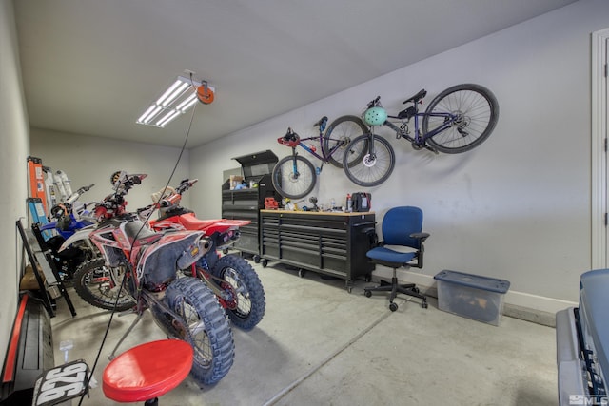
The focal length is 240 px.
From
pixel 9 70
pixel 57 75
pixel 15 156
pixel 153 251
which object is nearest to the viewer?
pixel 153 251

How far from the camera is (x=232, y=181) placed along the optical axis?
15.7 feet

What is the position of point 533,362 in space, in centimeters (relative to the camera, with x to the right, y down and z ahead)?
(155, 108, 160)

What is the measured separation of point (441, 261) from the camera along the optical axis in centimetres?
271

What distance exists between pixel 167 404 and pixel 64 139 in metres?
6.81

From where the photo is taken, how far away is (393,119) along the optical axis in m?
3.04

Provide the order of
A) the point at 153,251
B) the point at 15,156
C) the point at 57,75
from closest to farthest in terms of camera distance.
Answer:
the point at 153,251, the point at 15,156, the point at 57,75

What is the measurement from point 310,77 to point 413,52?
49.4 inches

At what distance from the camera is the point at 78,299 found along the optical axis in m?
2.77

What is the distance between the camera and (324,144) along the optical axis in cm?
366

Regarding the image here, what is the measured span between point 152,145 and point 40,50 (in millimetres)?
4509

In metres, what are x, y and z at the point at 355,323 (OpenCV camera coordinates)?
(0.46, 1.09, 2.13)

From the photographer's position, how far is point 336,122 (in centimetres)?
350

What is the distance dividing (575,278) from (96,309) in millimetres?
4557

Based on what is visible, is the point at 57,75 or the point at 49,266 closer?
the point at 49,266

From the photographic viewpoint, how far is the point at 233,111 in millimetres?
4355

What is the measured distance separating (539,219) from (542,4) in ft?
6.10

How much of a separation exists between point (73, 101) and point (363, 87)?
15.0 ft

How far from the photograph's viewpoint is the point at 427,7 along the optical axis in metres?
2.02

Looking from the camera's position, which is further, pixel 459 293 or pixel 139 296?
pixel 459 293

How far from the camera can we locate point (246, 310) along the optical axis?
216 centimetres

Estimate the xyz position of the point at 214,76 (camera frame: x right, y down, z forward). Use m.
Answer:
(-1.18, -1.66, 3.10)

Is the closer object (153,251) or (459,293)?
(153,251)
